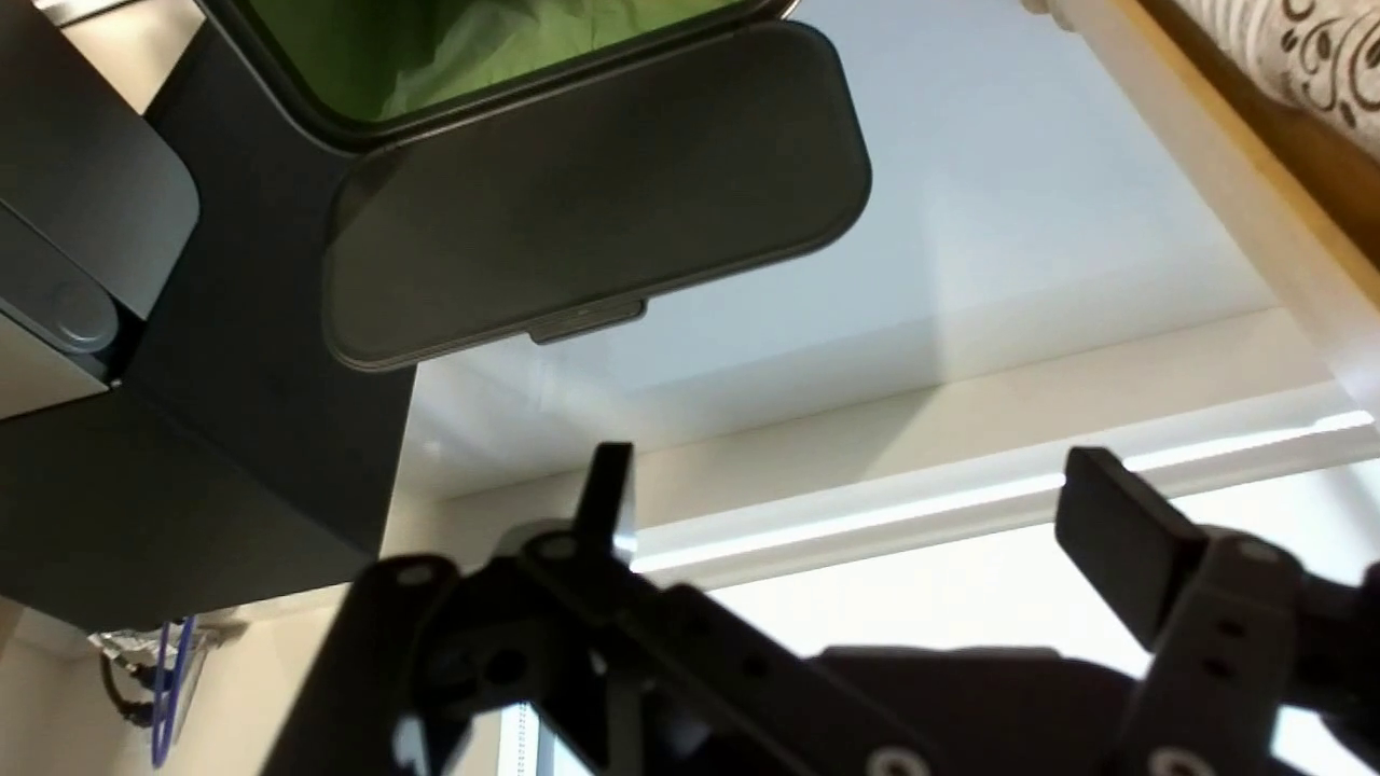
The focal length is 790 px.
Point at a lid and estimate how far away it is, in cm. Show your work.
Position in the image: (677, 174)
Edge pixels: (326, 294), (855, 116)
Size in pixels = √((855 - 326)² + (294 - 116)²) = 558 px
Real size ≈ 23.0 cm
Depth = focal length · real size / size in pixels = 790 · 23.0 / 558 = 32.6 cm
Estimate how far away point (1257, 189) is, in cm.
25.8
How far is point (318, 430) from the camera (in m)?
0.432
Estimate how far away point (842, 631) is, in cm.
87.5
